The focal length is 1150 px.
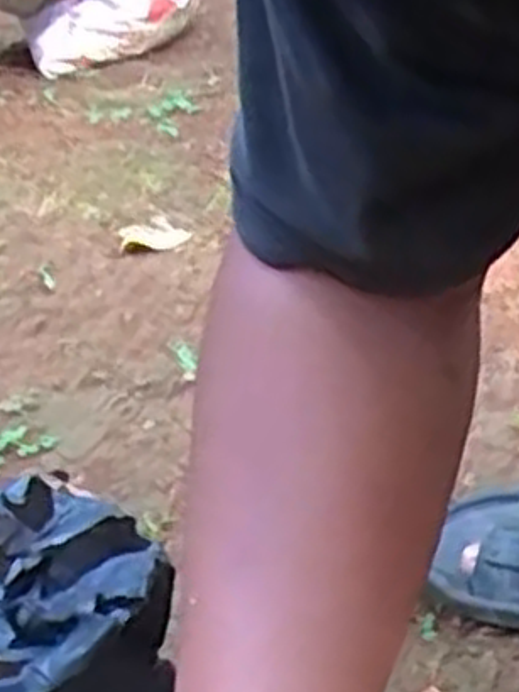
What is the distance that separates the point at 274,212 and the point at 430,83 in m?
0.078

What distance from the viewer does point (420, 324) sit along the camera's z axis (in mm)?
399

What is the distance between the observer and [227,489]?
1.215 feet

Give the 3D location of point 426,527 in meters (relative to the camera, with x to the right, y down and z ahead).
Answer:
(0.058, 0.062, 0.391)

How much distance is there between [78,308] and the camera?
3.602 feet

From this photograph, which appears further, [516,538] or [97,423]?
[97,423]

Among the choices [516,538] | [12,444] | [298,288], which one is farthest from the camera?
[12,444]

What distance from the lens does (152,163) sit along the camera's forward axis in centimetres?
136.9

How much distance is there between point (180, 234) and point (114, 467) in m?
0.405

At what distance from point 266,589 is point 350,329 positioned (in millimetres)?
91

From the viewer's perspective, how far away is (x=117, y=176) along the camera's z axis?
4.430 ft

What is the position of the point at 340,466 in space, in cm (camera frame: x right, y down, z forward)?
(2.7, 4.0, 37.8)

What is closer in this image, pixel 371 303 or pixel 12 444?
pixel 371 303

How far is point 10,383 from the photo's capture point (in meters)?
0.976

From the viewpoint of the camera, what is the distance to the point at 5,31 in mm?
2000

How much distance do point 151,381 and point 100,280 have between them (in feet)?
0.744

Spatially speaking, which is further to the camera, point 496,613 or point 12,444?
point 12,444

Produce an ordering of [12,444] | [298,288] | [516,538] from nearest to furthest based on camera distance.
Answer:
1. [298,288]
2. [516,538]
3. [12,444]

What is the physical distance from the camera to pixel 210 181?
1298mm

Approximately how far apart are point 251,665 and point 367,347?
112 mm

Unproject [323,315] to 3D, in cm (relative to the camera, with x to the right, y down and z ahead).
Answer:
(2.1, -1.0, 38.3)

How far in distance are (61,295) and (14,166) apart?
14.09 inches

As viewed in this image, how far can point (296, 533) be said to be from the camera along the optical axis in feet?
1.210
